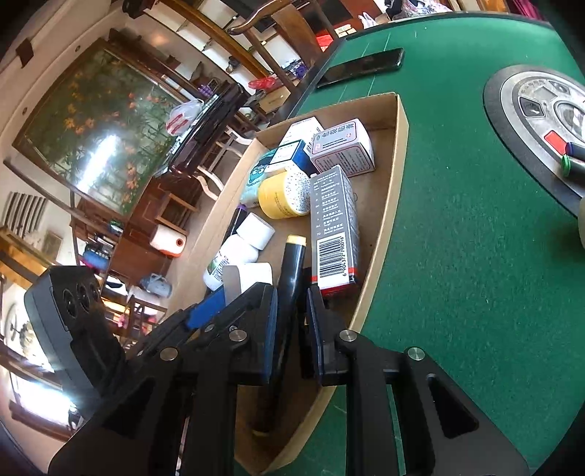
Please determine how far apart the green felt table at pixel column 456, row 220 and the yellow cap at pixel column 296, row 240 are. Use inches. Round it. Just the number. 4
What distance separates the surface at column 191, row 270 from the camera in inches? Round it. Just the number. 9
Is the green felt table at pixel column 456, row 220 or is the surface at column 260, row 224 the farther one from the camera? surface at column 260, row 224
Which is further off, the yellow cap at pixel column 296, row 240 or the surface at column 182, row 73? surface at column 182, row 73
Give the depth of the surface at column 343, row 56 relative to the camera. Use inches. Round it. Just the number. 12
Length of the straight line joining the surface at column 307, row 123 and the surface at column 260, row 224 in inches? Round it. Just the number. 4
